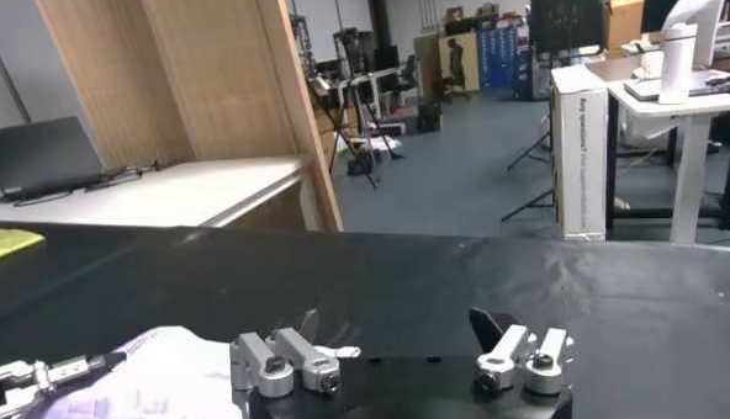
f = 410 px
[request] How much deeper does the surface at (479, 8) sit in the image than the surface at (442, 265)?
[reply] Around 5.98 meters
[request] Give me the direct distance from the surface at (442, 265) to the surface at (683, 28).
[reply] Around 0.98 meters
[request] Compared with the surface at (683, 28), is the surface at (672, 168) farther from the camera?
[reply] Yep
